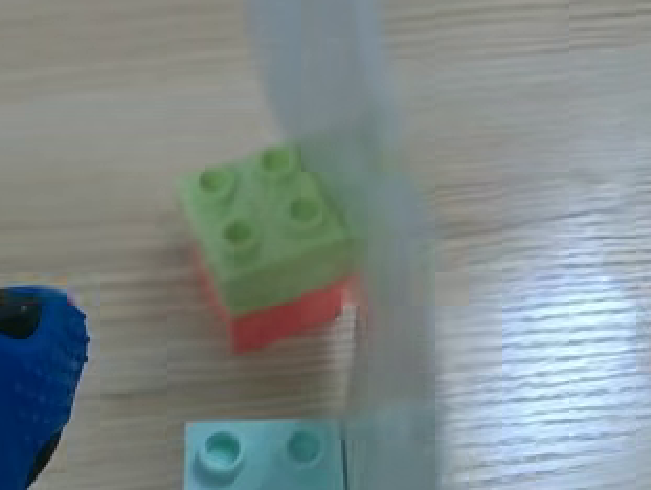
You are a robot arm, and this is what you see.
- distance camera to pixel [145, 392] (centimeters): 22.8
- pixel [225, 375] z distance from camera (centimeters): 23.1
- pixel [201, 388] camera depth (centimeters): 22.8
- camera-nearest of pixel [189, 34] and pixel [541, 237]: pixel [541, 237]
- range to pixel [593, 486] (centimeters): 21.1
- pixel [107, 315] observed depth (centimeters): 24.3
